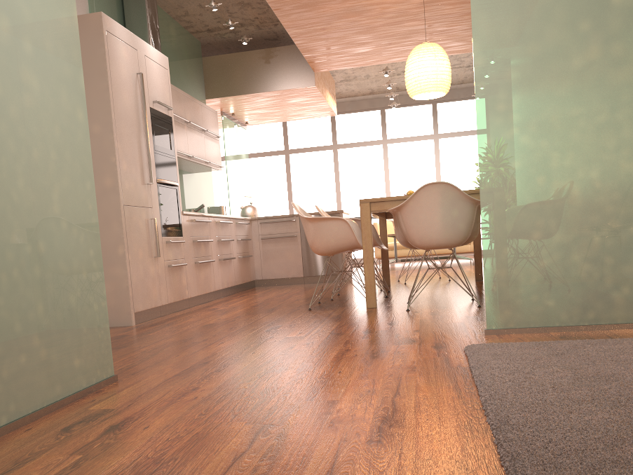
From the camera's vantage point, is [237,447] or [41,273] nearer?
[237,447]

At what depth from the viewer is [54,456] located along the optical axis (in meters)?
1.60

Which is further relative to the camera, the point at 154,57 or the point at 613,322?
the point at 154,57

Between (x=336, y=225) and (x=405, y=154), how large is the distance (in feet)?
27.4

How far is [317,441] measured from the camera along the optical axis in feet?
5.19

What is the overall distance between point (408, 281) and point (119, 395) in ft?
16.8

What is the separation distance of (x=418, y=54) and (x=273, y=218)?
10.0 feet

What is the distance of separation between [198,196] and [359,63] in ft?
8.96

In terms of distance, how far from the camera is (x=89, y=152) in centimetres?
254

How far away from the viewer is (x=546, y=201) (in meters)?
3.02

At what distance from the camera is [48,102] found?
2295 millimetres

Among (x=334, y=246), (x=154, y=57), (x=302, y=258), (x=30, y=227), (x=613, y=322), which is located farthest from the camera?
(x=302, y=258)

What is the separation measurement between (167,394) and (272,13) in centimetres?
669

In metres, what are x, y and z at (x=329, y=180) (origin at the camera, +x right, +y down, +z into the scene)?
(0.26, -1.17, 13.02)

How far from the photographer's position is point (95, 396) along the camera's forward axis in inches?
89.8

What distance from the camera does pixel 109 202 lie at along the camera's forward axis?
4584 millimetres

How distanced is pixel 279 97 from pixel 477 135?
20.8 ft

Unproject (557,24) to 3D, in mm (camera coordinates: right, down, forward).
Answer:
(1120, -984, 3010)

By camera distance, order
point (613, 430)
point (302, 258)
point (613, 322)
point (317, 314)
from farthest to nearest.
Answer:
point (302, 258), point (317, 314), point (613, 322), point (613, 430)

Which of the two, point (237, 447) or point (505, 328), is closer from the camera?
point (237, 447)

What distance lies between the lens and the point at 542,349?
8.20 ft

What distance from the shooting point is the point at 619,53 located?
9.73 ft

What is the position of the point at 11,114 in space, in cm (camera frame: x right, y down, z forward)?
(-101, -40, 207)
